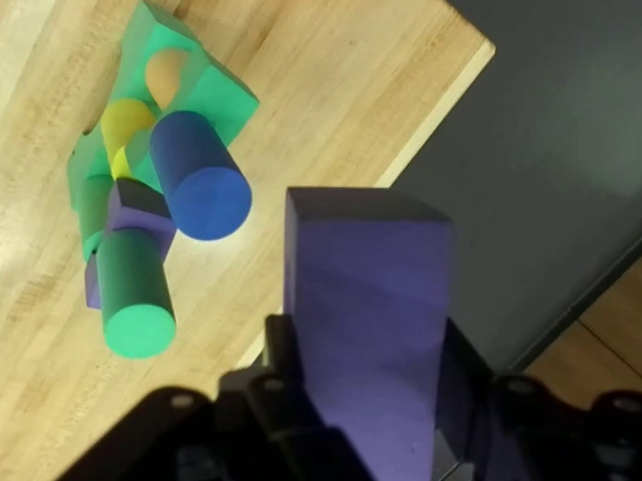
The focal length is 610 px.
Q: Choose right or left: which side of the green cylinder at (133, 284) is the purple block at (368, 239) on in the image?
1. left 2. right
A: 2.
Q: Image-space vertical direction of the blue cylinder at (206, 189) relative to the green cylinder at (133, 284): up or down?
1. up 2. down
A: 1.
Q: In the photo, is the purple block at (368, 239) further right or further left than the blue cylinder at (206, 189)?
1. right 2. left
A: 1.
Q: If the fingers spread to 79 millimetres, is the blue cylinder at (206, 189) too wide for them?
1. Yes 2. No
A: 2.
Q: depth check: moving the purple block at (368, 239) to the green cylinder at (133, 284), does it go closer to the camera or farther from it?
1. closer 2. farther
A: 2.
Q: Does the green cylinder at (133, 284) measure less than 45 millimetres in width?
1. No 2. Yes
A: 2.
